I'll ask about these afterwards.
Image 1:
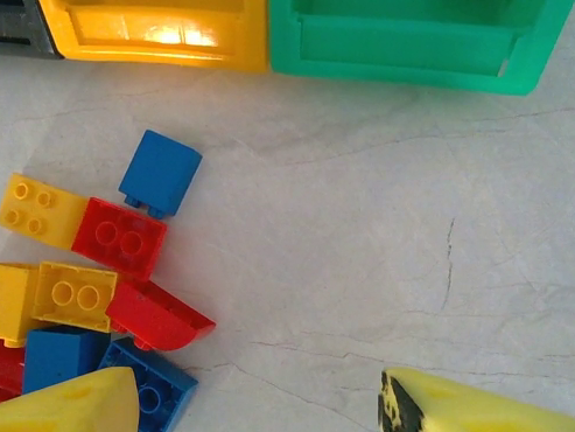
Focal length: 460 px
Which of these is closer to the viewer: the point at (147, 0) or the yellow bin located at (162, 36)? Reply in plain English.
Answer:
Between the point at (147, 0) and the yellow bin located at (162, 36), the lens is nearest to the yellow bin located at (162, 36).
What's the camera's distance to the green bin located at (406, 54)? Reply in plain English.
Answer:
The camera is separated from the green bin located at (406, 54) by 21.2cm.
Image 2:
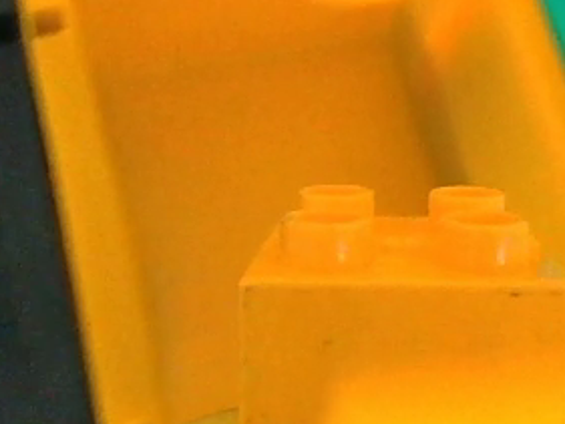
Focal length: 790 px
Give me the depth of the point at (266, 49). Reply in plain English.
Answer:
The point at (266, 49) sits 25.1cm from the camera.
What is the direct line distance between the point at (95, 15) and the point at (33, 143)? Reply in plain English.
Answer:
A straight line from the point at (95, 15) to the point at (33, 143) would be 6.0cm long.
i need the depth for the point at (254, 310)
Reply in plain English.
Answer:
Looking through the camera, the point at (254, 310) is about 7.3cm away.
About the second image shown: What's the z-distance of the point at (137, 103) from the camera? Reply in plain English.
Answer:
The depth of the point at (137, 103) is 24.6cm.
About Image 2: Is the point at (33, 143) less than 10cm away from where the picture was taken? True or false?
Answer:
false
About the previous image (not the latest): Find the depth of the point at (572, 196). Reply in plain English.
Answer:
The camera depth at the point at (572, 196) is 23.1cm.
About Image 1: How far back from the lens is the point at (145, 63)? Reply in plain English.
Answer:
The estimated depth of the point at (145, 63) from the camera is 27.2cm.
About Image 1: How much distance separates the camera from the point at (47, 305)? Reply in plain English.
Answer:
From the look of it, the point at (47, 305) is 24.0cm from the camera.
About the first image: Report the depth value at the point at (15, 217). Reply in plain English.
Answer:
The distance between the lens and the point at (15, 217) is 25.1cm.
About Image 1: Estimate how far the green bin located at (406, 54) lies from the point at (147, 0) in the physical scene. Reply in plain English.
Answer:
The estimated distance from the green bin located at (406, 54) to the point at (147, 0) is 16.1cm.
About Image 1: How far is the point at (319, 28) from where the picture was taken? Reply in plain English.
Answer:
From the look of it, the point at (319, 28) is 21.0cm from the camera.
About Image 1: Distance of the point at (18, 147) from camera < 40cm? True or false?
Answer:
true
